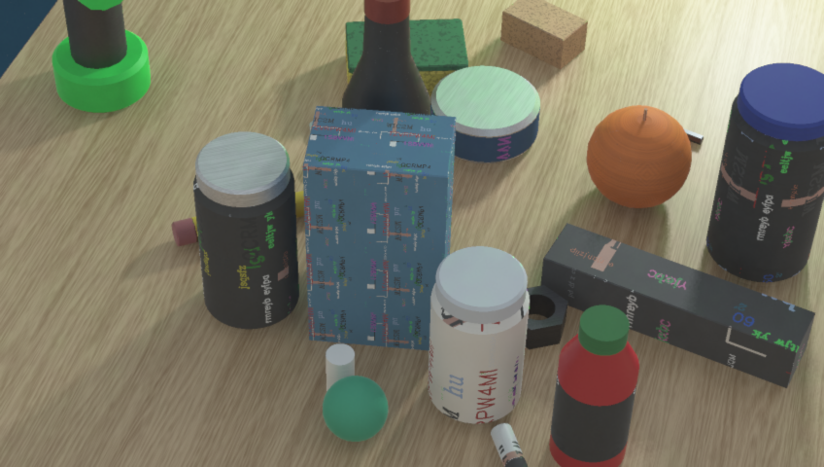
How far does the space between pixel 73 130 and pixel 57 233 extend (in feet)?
0.382

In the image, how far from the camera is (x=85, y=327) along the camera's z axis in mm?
1172

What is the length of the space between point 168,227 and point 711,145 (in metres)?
0.427

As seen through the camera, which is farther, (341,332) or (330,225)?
(341,332)

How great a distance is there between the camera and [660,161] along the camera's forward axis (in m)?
1.220

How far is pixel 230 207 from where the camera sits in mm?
1093

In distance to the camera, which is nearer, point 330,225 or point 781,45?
point 330,225

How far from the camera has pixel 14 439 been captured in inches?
43.31

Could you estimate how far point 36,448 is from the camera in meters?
1.095

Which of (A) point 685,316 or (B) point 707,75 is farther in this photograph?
(B) point 707,75

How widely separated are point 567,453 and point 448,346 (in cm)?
10.4

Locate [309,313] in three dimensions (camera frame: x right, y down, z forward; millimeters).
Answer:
(-70, 55, 1148)

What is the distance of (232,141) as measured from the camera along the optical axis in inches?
43.92

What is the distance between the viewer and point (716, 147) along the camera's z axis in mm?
1321

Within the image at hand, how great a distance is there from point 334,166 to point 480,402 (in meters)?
0.182

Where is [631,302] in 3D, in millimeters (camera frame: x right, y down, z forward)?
(151, 47, 1161)

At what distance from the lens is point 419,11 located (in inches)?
56.79
